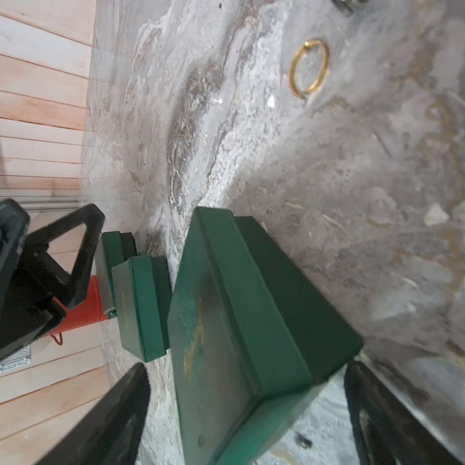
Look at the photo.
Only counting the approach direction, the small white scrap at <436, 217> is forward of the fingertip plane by 12 mm.
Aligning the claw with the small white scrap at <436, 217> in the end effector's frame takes 58 mm to the right and 55 mm up.
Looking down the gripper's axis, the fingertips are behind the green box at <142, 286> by 124 mm.
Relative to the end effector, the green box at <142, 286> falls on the left.
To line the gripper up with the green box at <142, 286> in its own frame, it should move 98 mm to the left and 59 mm down.
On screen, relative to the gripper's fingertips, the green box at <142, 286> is higher.
